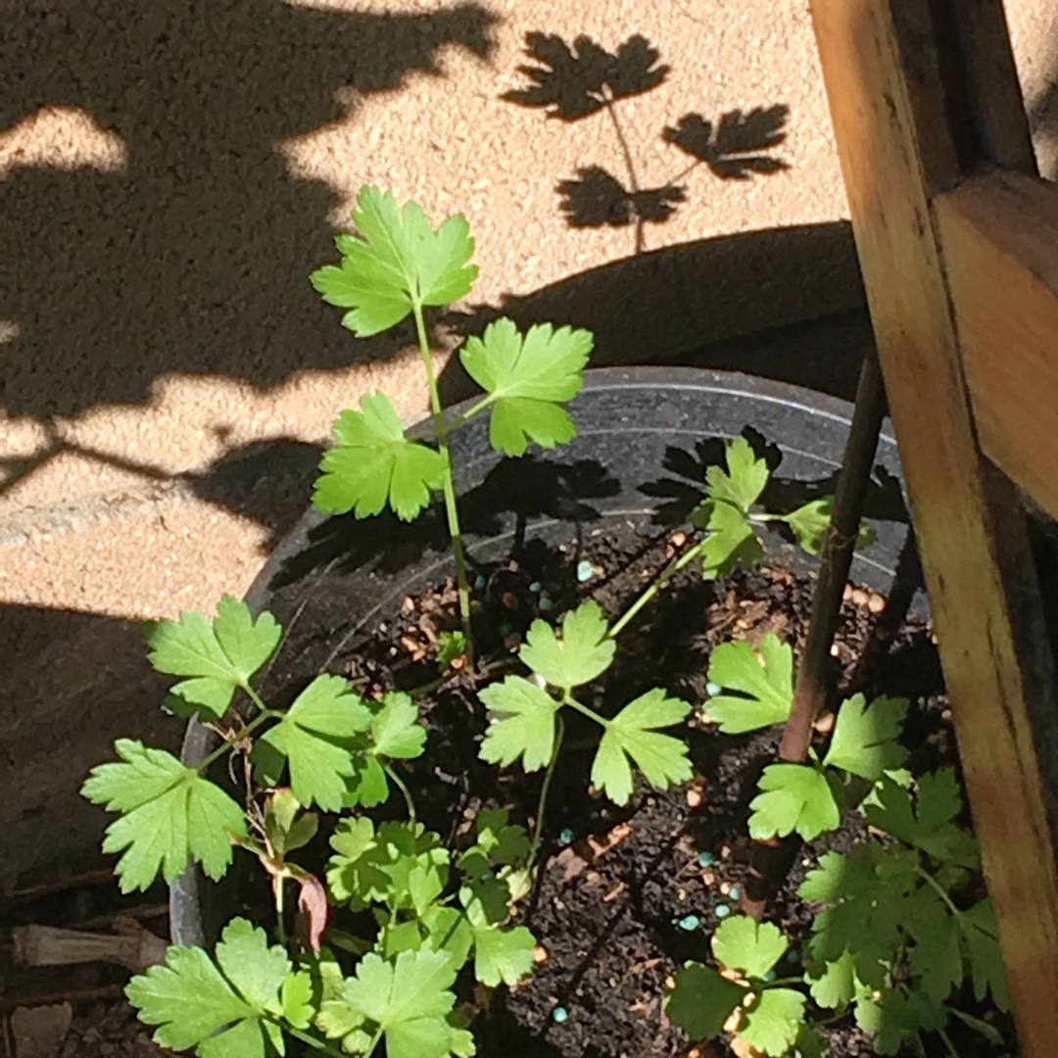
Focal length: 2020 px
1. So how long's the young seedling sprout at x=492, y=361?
146 millimeters
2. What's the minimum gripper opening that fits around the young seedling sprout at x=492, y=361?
83 millimeters
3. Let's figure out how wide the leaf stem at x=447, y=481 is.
3 millimeters
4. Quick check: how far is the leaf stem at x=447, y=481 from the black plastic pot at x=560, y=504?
101 millimeters
